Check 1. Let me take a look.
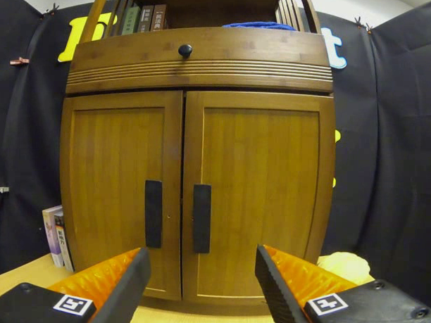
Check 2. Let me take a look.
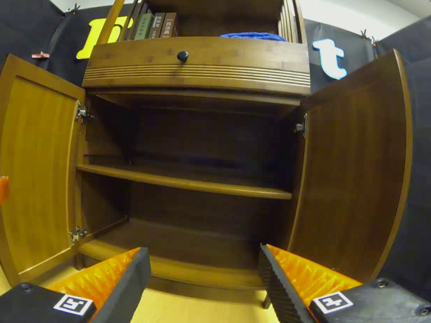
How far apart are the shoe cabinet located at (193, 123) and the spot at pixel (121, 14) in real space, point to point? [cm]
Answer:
83.3
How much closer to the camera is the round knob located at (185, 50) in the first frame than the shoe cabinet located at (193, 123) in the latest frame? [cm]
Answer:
45.6
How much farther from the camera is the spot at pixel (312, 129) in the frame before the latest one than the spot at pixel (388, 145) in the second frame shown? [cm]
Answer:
18.7
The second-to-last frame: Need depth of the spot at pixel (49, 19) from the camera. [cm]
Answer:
73.7
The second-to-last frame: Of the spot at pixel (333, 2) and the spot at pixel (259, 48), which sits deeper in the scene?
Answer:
spot at pixel (333, 2)
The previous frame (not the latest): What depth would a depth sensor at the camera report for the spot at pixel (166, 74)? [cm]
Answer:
38.9
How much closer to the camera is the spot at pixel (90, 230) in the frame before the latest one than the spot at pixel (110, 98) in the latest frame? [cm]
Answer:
15.4
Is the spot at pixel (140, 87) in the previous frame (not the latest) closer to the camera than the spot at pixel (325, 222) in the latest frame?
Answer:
Nope
